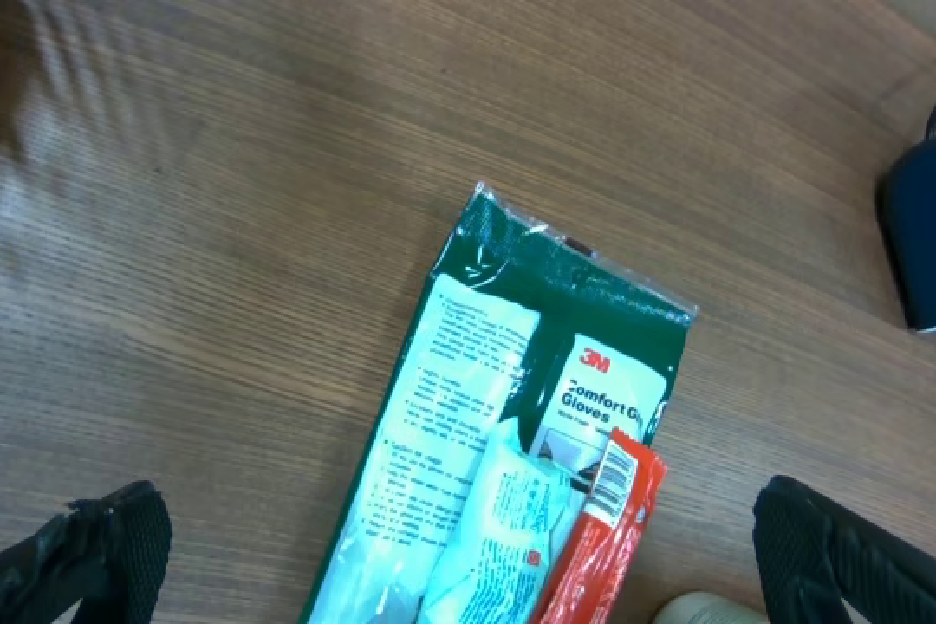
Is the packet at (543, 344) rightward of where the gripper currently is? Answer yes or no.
Yes.
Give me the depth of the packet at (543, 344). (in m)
The packet at (543, 344) sits about 0.261 m away.
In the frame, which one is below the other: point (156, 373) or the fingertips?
In the frame, the fingertips are below point (156, 373).
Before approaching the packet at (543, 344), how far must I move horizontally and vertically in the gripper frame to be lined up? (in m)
Shift 0.038 m to the right and 0.055 m down.
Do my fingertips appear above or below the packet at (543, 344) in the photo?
In the photo, the fingertips are below the packet at (543, 344).
